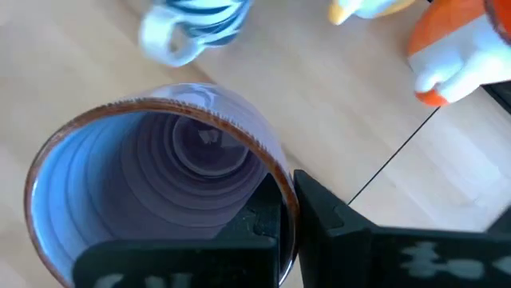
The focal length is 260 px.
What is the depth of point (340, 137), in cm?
24.9
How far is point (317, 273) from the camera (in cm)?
6.8
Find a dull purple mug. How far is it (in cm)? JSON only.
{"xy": [149, 170], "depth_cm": 13.3}
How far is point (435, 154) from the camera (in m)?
0.292
